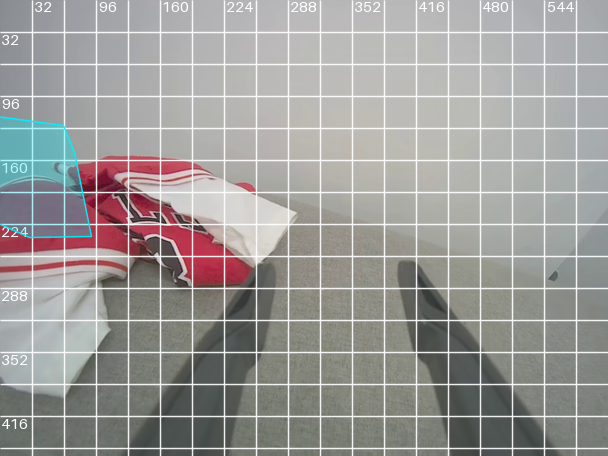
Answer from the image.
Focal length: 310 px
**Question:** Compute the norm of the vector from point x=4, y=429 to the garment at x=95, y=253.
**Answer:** ~11.3 cm

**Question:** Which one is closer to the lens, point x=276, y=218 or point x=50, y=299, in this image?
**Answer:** point x=50, y=299

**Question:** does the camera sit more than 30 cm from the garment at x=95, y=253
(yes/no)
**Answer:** no

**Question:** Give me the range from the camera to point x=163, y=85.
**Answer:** ~55.9 cm

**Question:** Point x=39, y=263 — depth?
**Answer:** ~22.5 cm

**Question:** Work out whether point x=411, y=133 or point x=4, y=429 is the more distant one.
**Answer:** point x=411, y=133

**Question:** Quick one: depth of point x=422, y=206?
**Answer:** ~62.7 cm

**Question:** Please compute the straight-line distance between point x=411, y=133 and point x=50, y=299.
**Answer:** ~54.1 cm

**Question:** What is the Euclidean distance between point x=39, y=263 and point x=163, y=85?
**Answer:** ~43.6 cm

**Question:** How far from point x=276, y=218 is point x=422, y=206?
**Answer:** ~43.0 cm

